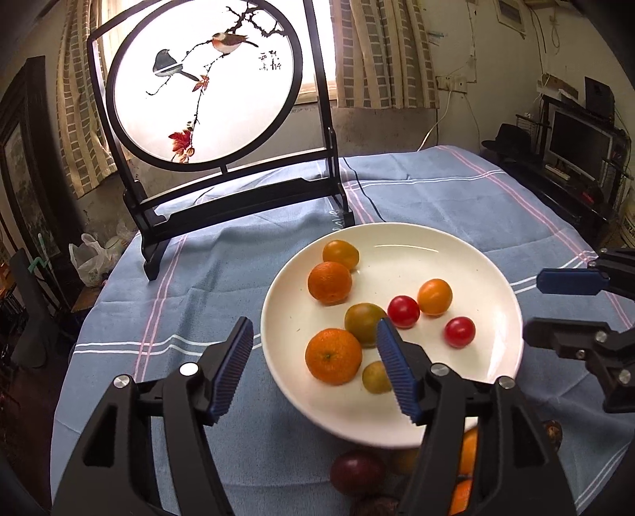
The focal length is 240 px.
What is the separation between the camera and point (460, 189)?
0.417 meters

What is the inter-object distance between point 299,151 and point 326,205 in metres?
0.700

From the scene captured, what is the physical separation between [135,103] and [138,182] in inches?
5.96

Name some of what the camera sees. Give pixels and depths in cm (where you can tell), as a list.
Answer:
- white plate (488, 258)
- black-framed round bird screen (206, 83): 25.3 cm
- greenish tomato (363, 324): 19.5 cm

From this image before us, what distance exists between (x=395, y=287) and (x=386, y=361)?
6.72 inches

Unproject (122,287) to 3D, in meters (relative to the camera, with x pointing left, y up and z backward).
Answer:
(0.330, -0.045, -0.325)

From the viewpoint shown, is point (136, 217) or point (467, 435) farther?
point (136, 217)

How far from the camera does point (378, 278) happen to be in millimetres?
274

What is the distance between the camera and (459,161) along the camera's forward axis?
1.704 feet

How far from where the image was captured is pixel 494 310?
0.199 metres

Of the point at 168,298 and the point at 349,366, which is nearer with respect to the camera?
the point at 349,366

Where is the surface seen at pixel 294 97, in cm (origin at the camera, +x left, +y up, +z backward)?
(2.9, 24.3, -30.2)

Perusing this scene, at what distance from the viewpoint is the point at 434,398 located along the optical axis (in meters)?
0.064

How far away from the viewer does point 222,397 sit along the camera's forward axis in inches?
2.82

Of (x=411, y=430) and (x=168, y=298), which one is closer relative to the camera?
(x=411, y=430)

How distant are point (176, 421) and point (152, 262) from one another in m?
0.384

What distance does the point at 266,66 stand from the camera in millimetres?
262

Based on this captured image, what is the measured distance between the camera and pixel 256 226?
40.4cm
